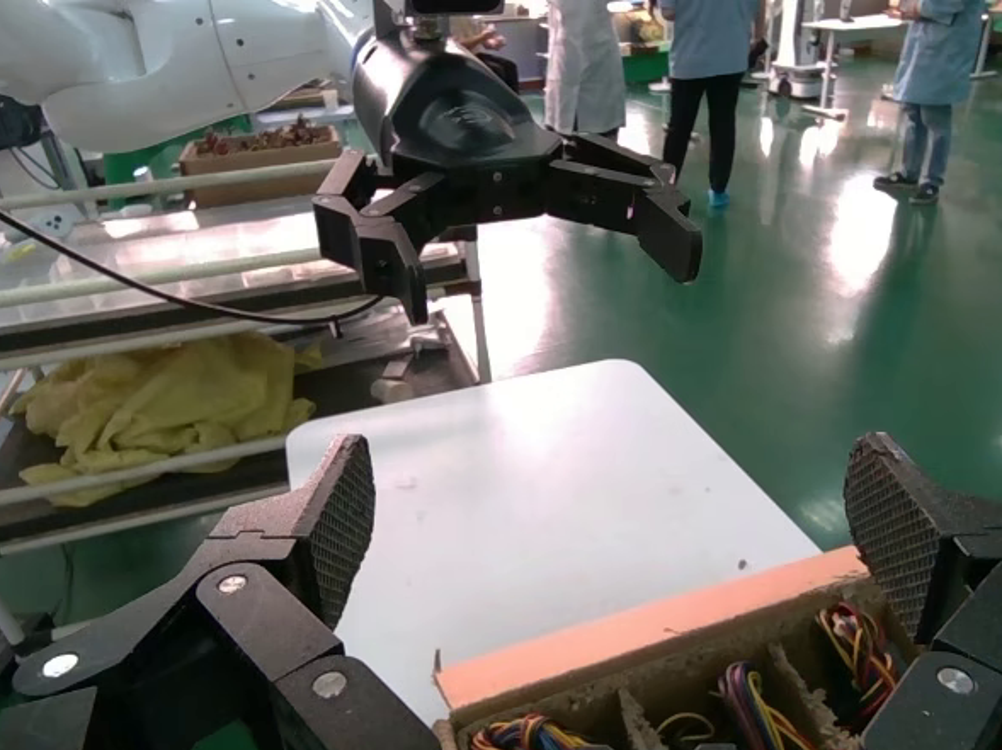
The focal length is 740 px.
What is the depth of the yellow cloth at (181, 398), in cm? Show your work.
Real span ≈ 59.6 cm
Opposite edges: (29, 428), (291, 378)
Span in pixels = √((291 - 29)² + (428 - 378)²) = 267 px
Depth = focal length × real span / span in pixels = 740 × 59.6 / 267 = 165.2 cm
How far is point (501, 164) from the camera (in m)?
0.32
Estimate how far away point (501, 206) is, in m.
0.33
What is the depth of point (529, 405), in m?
1.17
